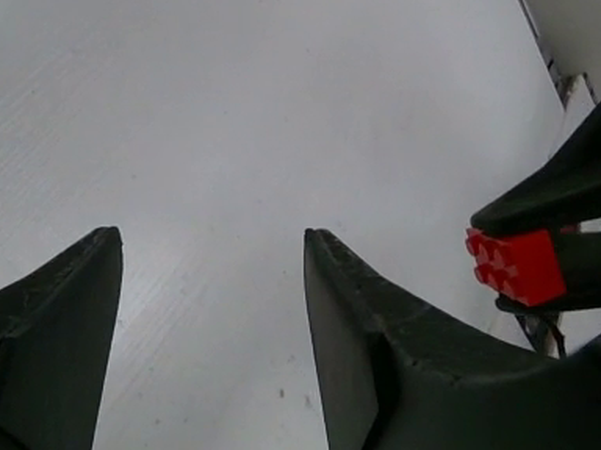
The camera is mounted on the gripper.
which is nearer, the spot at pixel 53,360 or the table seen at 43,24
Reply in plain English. It looks like the spot at pixel 53,360 is nearer.
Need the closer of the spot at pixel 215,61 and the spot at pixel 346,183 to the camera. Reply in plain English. The spot at pixel 215,61 is closer to the camera.
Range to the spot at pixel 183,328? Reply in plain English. It's about 35.5 centimeters away.
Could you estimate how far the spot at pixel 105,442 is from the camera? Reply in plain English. Roughly 31.5 centimeters.
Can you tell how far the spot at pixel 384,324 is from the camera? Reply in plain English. Depth: 8.9 centimeters.
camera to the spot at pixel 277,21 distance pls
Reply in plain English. Close to 42.3 centimeters.
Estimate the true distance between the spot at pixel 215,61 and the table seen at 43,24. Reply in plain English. My estimate is 11.5 centimeters.
